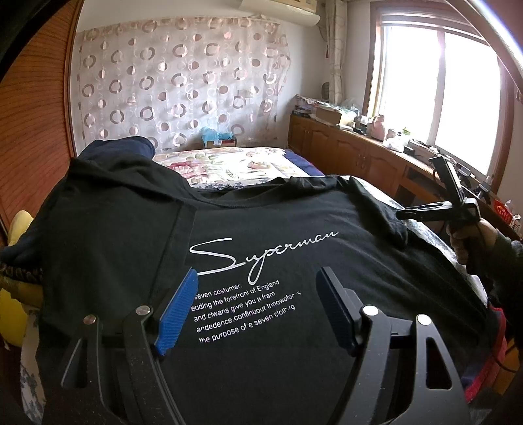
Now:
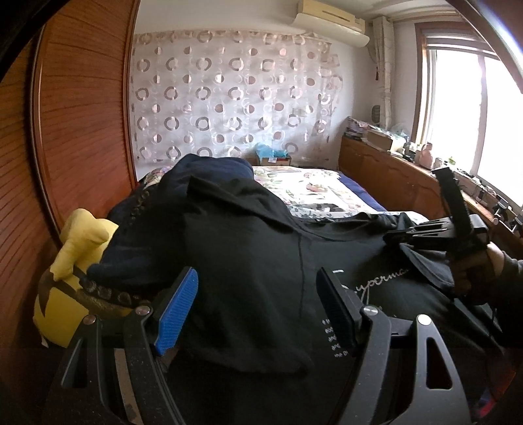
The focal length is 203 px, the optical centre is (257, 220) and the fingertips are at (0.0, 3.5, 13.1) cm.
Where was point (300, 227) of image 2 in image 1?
[194, 197]
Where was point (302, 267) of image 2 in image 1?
[169, 237]
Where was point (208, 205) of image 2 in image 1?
[83, 183]
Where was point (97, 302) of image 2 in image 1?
[6, 280]
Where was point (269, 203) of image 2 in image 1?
[152, 174]
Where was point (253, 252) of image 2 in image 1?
[102, 224]
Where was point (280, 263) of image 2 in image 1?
[137, 233]
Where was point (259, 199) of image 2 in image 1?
[138, 171]
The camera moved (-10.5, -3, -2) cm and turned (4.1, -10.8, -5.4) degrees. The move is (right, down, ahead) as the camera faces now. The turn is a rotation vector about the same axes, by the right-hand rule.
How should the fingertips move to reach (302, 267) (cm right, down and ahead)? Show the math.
In image 1: (169, 237)
Lens distortion: small
Corrected for the turn = (169, 237) rotated by (-4.1, 10.8, 5.4) degrees = (209, 244)
Parallax in x = 209 - 302 = -93 px
Pixels from centre = 209 - 257 = -48 px
Depth = (focal length · move right - pixels from centre · move ahead) / parallax = (203 · (-10.5) - (-48) · (-2)) / (-93) = (-2131.5 - 96) / (-93) = -2227.5 / (-93) = 24.0 cm
Right of the camera ≈ 5.5 cm
Down from the camera ≈ 5.8 cm
From the fingertips = (right, down, depth) - fingertips = (5.5, 5.8, 24.0) - (0.0, 3.5, 13.1) = (5.5, 2.3, 10.9) cm
Between the fingers? no
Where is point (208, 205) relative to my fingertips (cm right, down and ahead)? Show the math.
In image 1: (83, 183)
Lens distortion: too large to triangulate
Depth ≈ 21.8 cm
Right of the camera = (x - centre x) · depth / focal length = (208 - 257) · 21.8 / 203 = -5.3 cm
Down from the camera = (y - centre y) · depth / focal length = (205 - 220) · 21.8 / 203 = -1.6 cm
From the fingertips = (right, down, depth) - fingertips = (-5.3, -1.6, 21.8) - (0.0, 3.5, 13.1) = (-5.3, -5.1, 8.7) cm
Between the fingers? no
